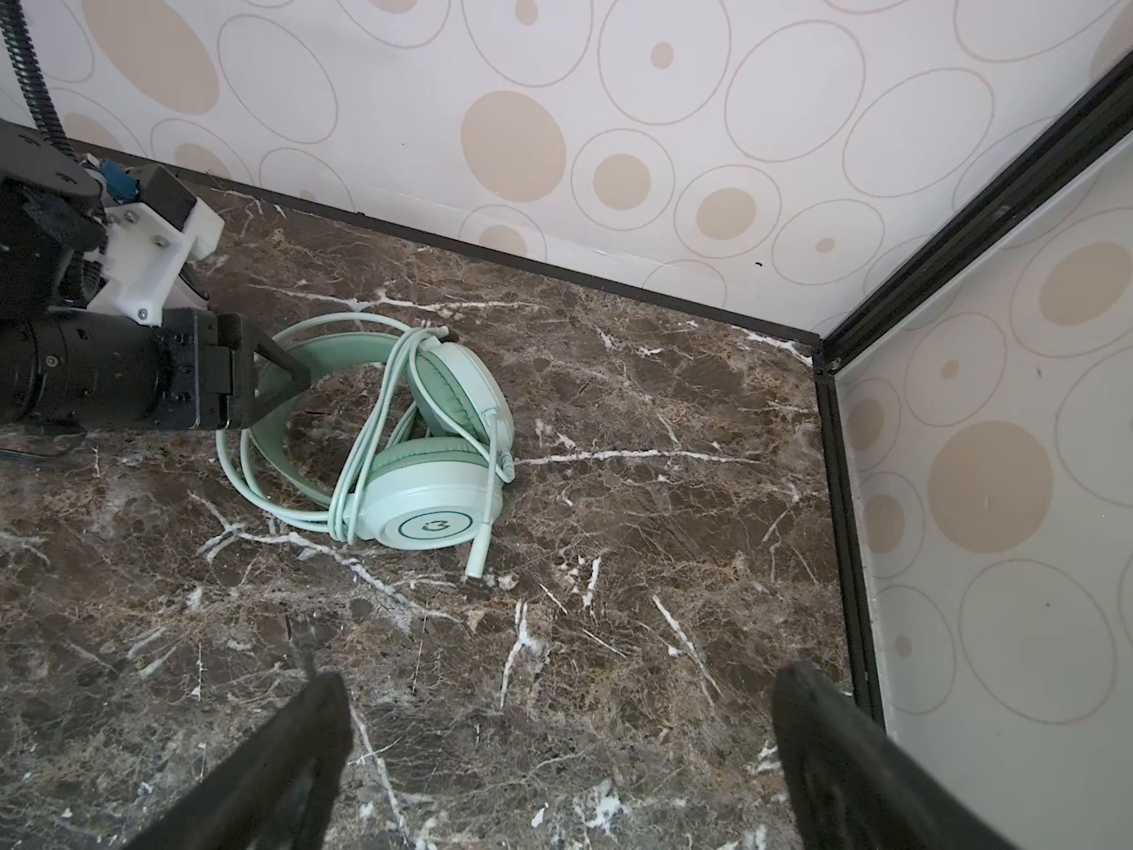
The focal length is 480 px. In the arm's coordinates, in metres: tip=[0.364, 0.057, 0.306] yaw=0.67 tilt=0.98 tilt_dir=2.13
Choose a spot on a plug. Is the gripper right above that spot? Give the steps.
Plug: pixel (478, 560)
Spot straight below the gripper: (489, 698)
Error right in the picture ≈ -0.016 m
Error up in the picture ≈ 0.083 m
Picture right, in the arm's axes = (cos(yaw), sin(yaw)) = (cos(0.67), sin(0.67)) = (0.784, 0.621)
Picture up, in the arm's axes = (-sin(yaw), cos(yaw)) = (-0.621, 0.784)
Move = error right × picture right + error up × picture up = -0.016 × (0.784, 0.621) + 0.083 × (-0.621, 0.784) = (-0.064, 0.055) m
Goal = tip + move = (0.364, 0.057) + (-0.064, 0.055) = (0.300, 0.112) m
Length of the move = √((-0.064)² + 0.055²) = 0.084 m
Lined up (within 0.02 m)? 0.084 ≥ 0.02, so no
